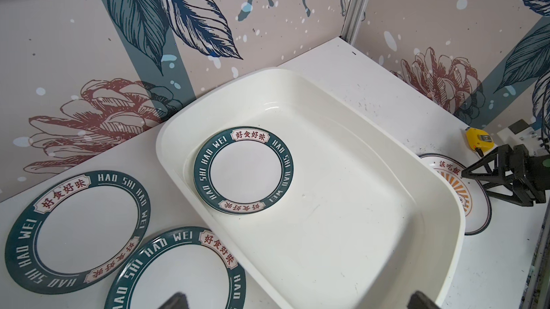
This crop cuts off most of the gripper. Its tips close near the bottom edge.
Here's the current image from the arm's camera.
The green-rimmed plate @ (243, 164) sits 0.436 meters from the camera.
From the fingertips, the distance to the lettered plate @ (183, 262) comes to 0.313 meters.
The left-right offset of the green-rimmed plate @ (243, 164) with respect to the end effector is 0.102 meters to the left.
